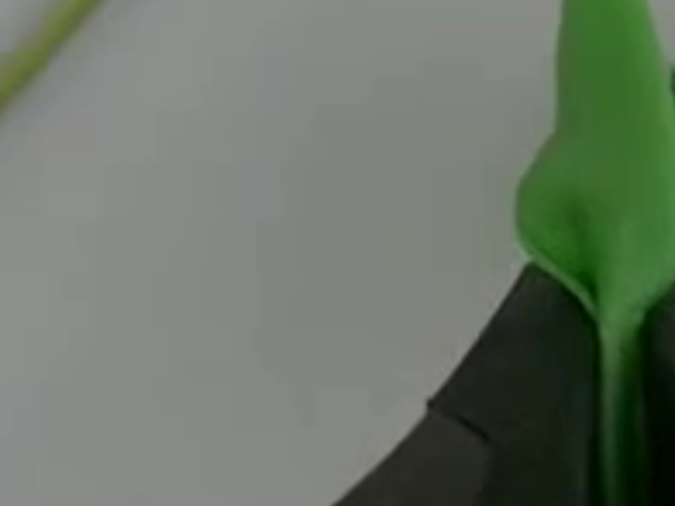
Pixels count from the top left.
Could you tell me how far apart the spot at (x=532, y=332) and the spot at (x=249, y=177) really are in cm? 12.7 centimeters.
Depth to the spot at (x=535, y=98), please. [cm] 21.7 centimeters.
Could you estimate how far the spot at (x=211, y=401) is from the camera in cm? 21.2 centimeters.
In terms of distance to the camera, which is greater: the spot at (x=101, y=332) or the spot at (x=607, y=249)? The spot at (x=101, y=332).
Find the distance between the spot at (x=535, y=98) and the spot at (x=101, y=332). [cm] 9.2 centimeters.
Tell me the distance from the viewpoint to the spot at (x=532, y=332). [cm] 8.6 centimeters.
